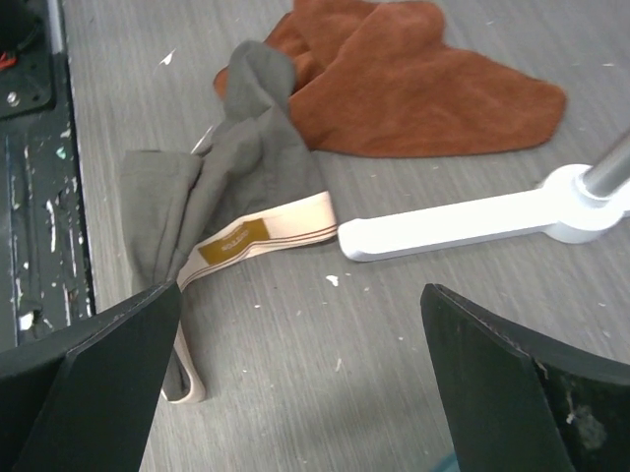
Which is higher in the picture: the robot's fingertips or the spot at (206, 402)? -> the robot's fingertips
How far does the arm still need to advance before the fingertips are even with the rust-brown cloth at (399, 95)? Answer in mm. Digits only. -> 235
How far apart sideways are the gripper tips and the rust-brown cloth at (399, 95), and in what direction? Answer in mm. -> right by 81
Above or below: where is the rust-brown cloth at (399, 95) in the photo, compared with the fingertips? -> above
